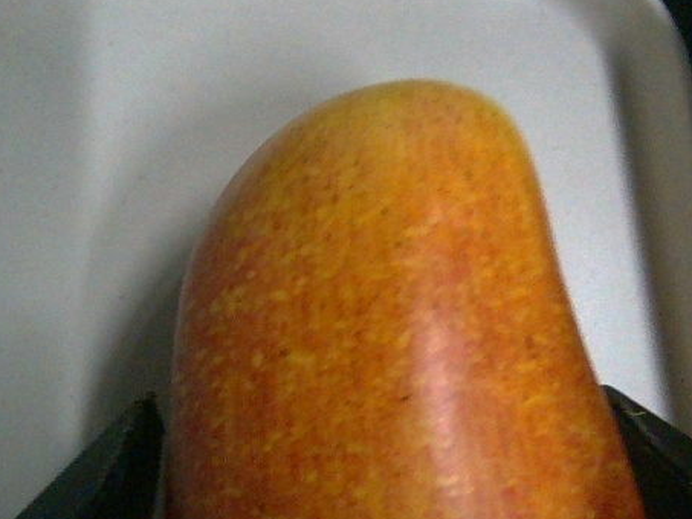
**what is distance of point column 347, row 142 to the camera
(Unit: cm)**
7.2cm.

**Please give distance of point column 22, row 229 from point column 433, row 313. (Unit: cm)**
8.7cm.

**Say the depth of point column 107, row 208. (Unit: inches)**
4.6in.

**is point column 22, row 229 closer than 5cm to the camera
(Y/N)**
N.

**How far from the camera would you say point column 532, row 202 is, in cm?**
7.9cm.

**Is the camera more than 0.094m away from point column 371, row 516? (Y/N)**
N.

